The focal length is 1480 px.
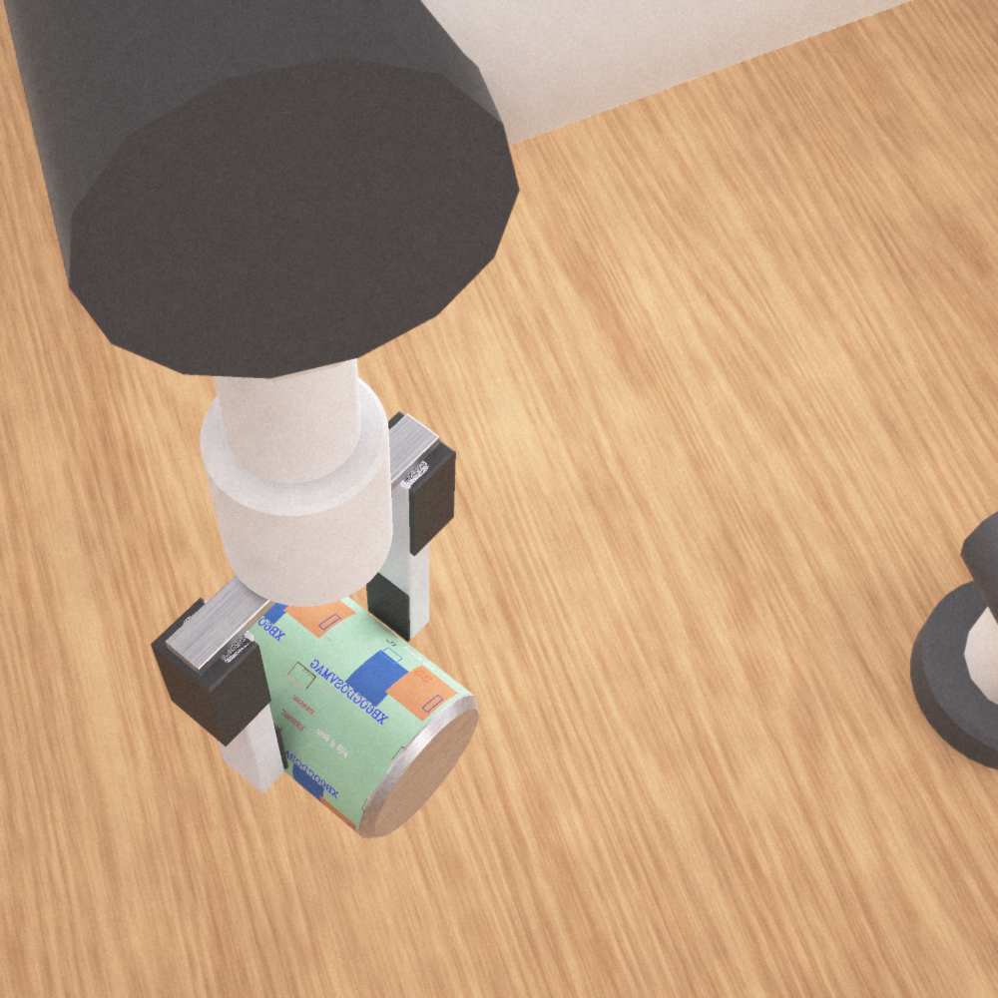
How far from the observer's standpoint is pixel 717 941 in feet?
2.86

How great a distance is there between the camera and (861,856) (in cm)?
90.2

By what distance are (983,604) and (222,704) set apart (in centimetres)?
60.7

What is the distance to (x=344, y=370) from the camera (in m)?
0.41

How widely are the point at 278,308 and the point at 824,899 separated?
2.215 ft

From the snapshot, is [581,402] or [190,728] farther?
[581,402]

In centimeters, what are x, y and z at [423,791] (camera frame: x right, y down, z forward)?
(-3.2, 12.4, 62.8)

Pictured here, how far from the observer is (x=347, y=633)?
60.9cm

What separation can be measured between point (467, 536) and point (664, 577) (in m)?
0.14

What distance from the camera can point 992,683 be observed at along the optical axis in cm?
90.7

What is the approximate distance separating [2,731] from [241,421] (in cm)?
57.6

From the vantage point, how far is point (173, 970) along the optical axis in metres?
0.85

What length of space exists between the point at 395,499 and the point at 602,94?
0.24 metres

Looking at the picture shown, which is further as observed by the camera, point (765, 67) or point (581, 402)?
point (765, 67)

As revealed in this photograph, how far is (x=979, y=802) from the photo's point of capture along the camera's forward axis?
0.92 m

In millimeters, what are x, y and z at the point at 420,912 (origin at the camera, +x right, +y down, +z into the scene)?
(-46, 245, 875)

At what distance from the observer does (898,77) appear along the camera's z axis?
4.067 feet

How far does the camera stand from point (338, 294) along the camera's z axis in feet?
1.08

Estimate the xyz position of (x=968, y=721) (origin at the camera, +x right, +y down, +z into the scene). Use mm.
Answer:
(290, 137, 912)

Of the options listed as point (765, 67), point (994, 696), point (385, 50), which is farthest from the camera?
point (765, 67)

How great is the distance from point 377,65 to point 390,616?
0.38m

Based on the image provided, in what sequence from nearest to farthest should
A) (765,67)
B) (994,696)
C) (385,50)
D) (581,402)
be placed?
(385,50) → (994,696) → (581,402) → (765,67)
